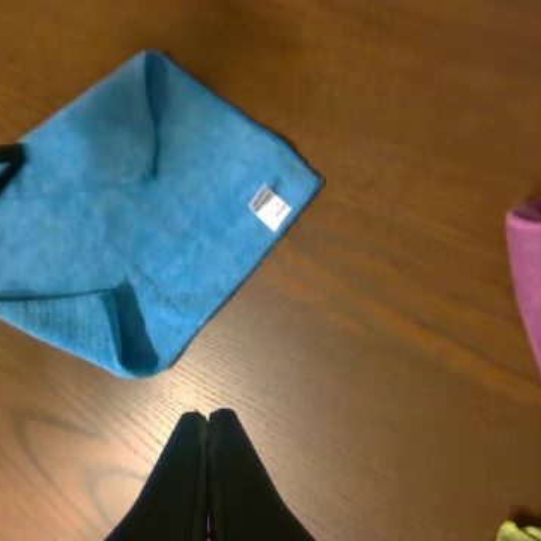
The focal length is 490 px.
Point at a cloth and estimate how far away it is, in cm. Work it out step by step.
Position in the image: (123, 239)
Edges: (33, 335), (221, 101)
Span in the image = √((221 − 33)² + (335 − 101)²) = 300 px
Real span ≈ 25.8 cm
Distance = focal length × real span ÷ span in the image = 490 × 25.8 ÷ 300 = 42.1 cm
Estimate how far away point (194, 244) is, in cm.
39.0
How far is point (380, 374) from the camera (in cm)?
33.0
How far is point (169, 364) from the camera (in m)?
0.40
